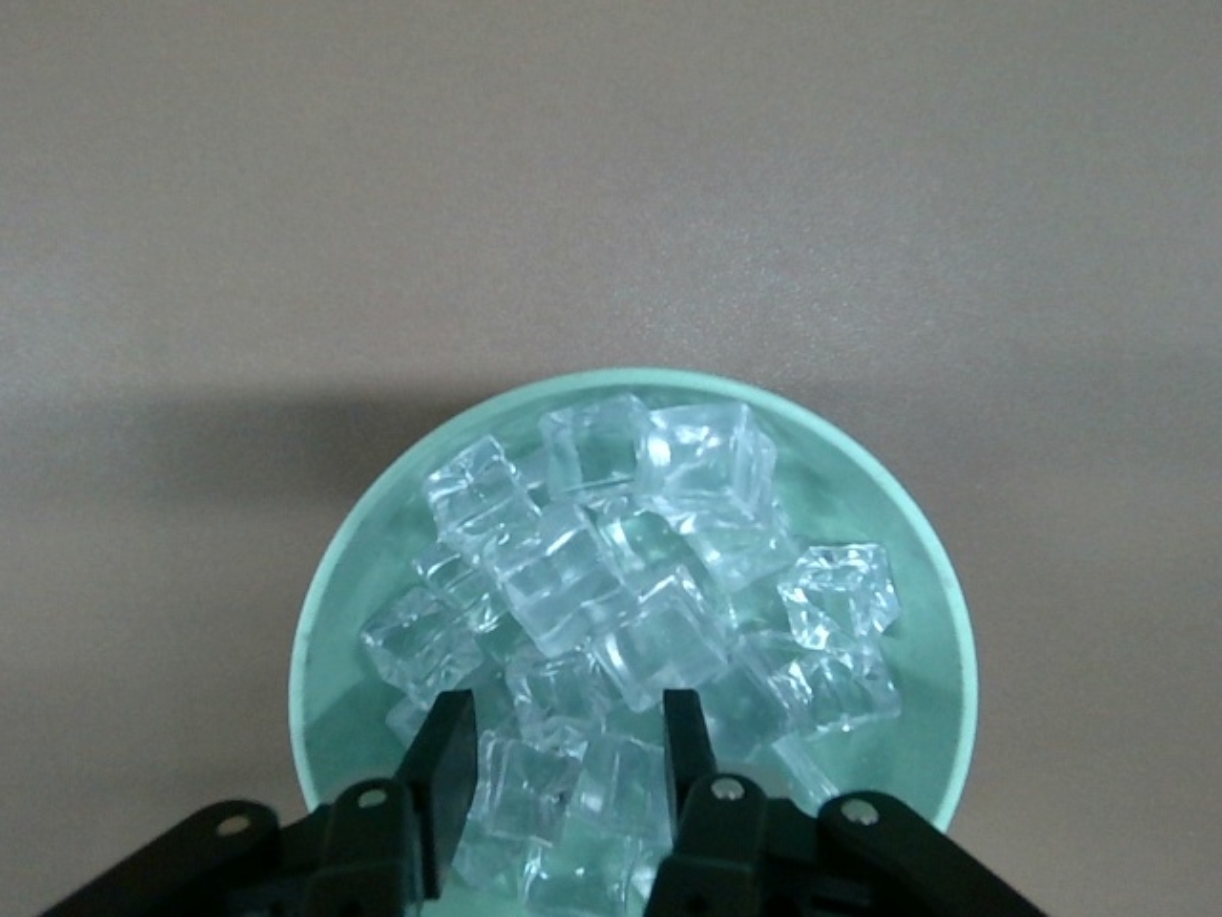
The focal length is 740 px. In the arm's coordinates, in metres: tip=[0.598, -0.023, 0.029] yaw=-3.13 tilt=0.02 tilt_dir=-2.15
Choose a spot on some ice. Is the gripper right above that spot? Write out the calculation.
Ice: pixel (648, 610)
Going straight down, the gripper lands at: (569, 698)
Offset right in the image ≈ 0.019 m
Offset up in the image ≈ 0.021 m
Image right, in the arm's axes = (cos(yaw), sin(yaw)) = (cos(-3.13), sin(-3.13)) = (-1.000, -0.012)
Image up, in the arm's axes = (-sin(yaw), cos(yaw)) = (0.012, -1.000)
Move = offset right × image right + offset up × image up = 0.019 × (-1.000, -0.012) + 0.021 × (0.012, -1.000) = (-0.019, -0.021) m
Goal = tip + move = (0.598, -0.023) + (-0.019, -0.021) = (0.579, -0.044) m
Distance to move = √((-0.019)² + (-0.021)²) = 0.028 m
Lined up (within 0.02 m)? 0.028 ≥ 0.02, so no
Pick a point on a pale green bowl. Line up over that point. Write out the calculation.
Pale green bowl: pixel (930, 575)
Going straight down, the gripper lands at: (569, 698)
Offset right in the image ≈ 0.072 m
Offset up in the image ≈ 0.038 m
Image right, in the arm's axes = (cos(yaw), sin(yaw)) = (cos(-3.13), sin(-3.13)) = (-1.000, -0.012)
Image up, in the arm's axes = (-sin(yaw), cos(yaw)) = (0.012, -1.000)
Move = offset right × image right + offset up × image up = 0.072 × (-1.000, -0.012) + 0.038 × (0.012, -1.000) = (-0.072, -0.039) m
Goal = tip + move = (0.598, -0.023) + (-0.072, -0.039) = (0.526, -0.062) m
Distance to move = √((-0.072)² + (-0.039)²) = 0.082 m
Lined up before the move (within 0.02 m)? 0.082 ≥ 0.02, so no
